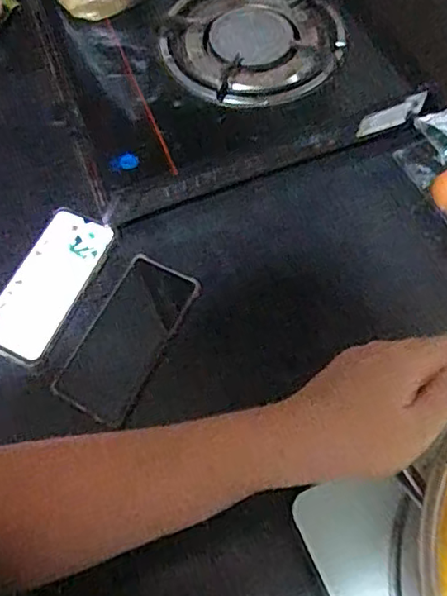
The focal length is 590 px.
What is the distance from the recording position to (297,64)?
61.2 cm

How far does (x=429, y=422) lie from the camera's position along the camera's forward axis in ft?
1.136

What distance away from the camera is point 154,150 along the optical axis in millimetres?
574

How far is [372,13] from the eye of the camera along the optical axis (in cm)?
63.5

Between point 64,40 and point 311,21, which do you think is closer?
point 311,21

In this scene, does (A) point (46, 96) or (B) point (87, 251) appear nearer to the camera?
(B) point (87, 251)

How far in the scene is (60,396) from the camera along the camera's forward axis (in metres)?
0.567

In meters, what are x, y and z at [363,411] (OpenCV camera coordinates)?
(0.075, 0.059, 0.342)

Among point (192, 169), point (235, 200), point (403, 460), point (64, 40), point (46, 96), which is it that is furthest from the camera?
point (46, 96)

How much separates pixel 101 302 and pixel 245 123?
0.236 meters

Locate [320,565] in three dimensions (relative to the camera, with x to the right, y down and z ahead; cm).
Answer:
(6.8, 18.7, 46.5)

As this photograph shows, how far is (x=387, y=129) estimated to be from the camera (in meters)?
0.660

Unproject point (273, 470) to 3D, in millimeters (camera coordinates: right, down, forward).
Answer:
(26, 91, 341)

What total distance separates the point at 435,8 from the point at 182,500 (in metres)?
0.590

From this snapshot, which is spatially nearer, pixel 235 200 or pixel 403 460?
pixel 403 460

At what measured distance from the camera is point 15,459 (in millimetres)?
367

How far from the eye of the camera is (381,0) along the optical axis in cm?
63.3

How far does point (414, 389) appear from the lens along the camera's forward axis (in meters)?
0.348

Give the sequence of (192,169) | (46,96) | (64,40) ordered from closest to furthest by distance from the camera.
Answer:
(192,169) → (64,40) → (46,96)

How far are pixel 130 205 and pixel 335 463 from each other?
357 millimetres

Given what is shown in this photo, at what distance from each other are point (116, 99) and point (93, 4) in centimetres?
18.6

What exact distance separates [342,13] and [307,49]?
0.065 m

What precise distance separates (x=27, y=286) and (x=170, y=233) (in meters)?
0.159
